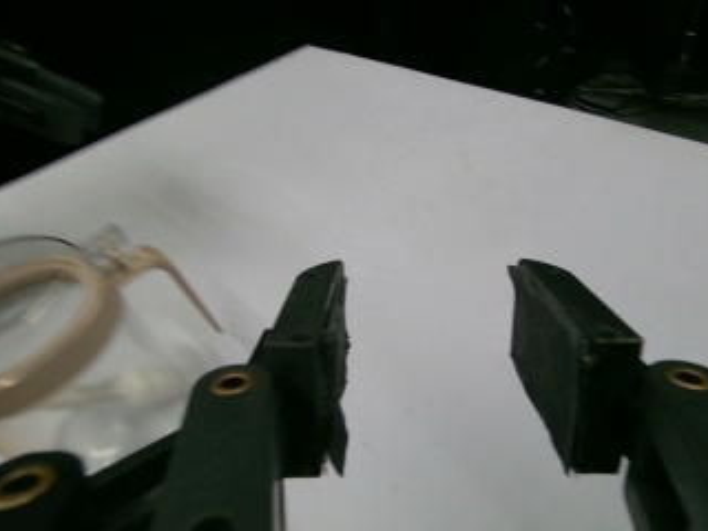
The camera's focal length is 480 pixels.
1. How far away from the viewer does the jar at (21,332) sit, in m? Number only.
0.209
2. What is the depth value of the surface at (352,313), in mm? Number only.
299
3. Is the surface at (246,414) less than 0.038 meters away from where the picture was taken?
no
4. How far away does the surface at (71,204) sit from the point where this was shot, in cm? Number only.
45.0
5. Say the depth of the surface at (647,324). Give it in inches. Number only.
9.9
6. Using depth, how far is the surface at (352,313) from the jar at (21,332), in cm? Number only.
16.4
